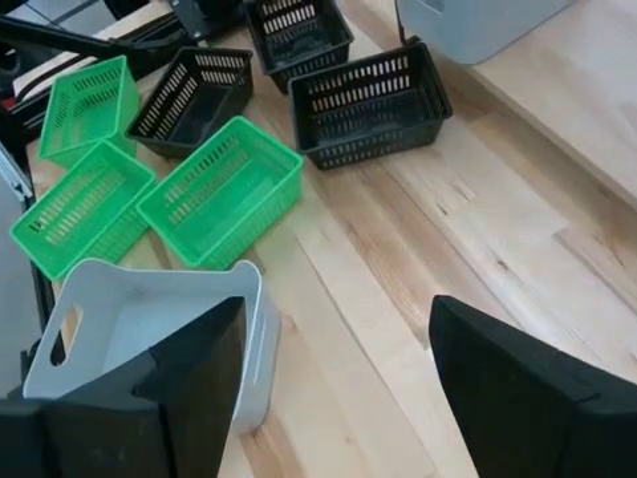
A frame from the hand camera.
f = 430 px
**Question:** The point at (345, 327) — depth? (in inches) Leave out the unit.
**Answer:** 15.6

**Question:** How far off is the point at (531, 67) from whoever took this picture? (in inches) Leave out the unit.
**Answer:** 17.3

**Question:** I'd like the distance from the camera to the point at (413, 458). (in inches) Leave out the unit.
**Answer:** 13.1

**Question:** Which is further into the scene, the point at (17, 153) or the point at (418, 194)?
**Answer:** point at (17, 153)

**Question:** depth of the point at (116, 230)
(in inches) Leave out the unit.
**Answer:** 18.6

**Question:** What distance separates the point at (490, 56) from the camera? (in inches) Leave out the unit.
**Answer:** 18.1

**Question:** how far between the point at (17, 153) and the point at (531, 67)
(in inches) Leave out the unit.
**Answer:** 28.8

